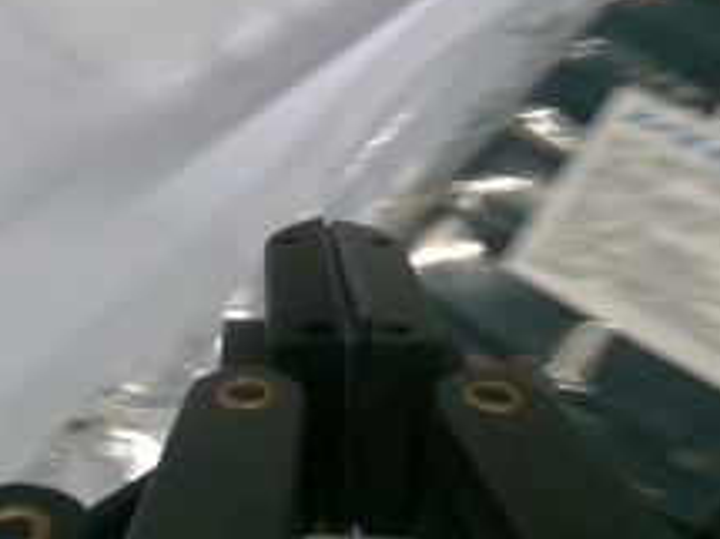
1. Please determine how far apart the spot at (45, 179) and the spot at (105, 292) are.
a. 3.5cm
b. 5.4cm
a. 3.5cm
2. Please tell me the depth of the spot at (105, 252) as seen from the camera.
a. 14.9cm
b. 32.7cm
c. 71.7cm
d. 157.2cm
a. 14.9cm
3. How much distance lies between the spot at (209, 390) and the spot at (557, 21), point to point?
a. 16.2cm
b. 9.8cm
a. 16.2cm
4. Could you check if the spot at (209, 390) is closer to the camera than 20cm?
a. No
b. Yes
b. Yes
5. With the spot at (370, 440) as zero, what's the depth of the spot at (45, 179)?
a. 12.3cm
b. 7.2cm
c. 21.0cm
b. 7.2cm
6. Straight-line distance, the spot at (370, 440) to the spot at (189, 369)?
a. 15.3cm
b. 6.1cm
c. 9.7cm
b. 6.1cm
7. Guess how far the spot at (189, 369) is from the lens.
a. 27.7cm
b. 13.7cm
b. 13.7cm
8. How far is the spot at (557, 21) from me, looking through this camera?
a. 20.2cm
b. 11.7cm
a. 20.2cm
